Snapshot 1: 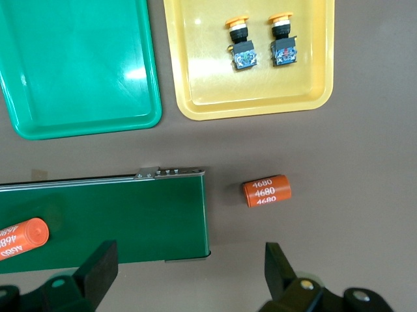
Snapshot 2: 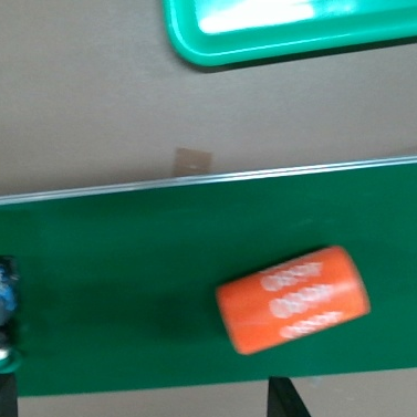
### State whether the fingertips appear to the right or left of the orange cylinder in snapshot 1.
Right

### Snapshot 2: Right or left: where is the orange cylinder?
Right

